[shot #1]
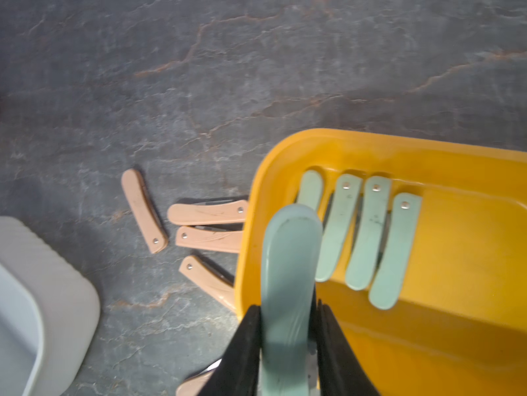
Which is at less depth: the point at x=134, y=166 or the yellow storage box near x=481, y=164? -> yellow storage box near x=481, y=164
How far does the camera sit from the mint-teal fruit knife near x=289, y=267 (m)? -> 0.089
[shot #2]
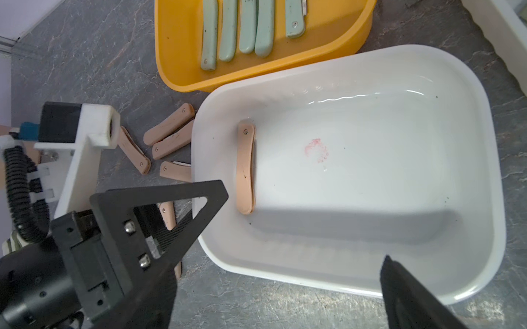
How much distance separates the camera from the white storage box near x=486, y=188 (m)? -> 0.155
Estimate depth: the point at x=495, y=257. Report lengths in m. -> 0.150
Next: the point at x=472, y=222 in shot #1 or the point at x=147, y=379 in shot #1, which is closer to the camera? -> point at x=472, y=222 in shot #1
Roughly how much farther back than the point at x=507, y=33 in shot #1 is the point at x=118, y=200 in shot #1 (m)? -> 0.126
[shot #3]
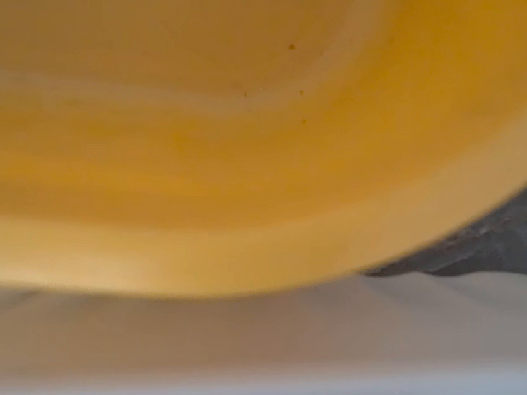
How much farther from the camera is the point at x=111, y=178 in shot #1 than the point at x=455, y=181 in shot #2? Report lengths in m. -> 0.100
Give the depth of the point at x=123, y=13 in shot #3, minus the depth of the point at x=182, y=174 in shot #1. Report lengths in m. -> -0.171
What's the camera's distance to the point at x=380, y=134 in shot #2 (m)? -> 0.227
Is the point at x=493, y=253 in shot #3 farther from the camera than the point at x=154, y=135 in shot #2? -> no
